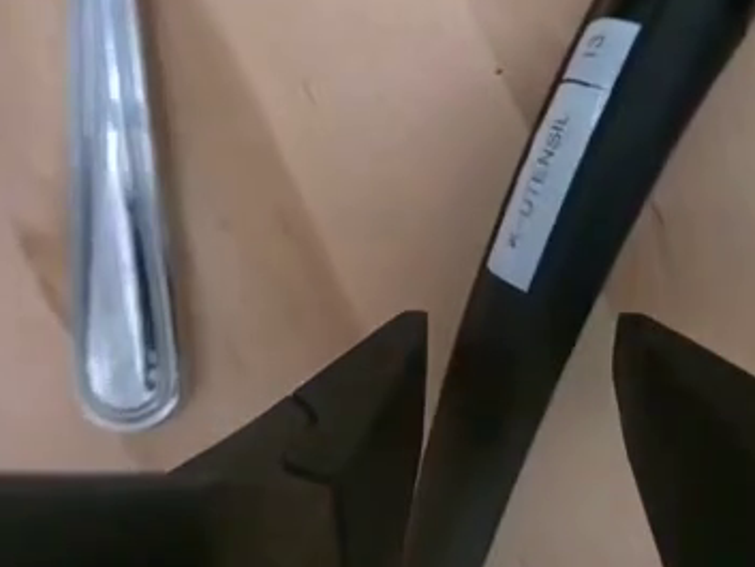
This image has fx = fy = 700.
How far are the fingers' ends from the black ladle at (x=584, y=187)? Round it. 3cm from the fingertips.
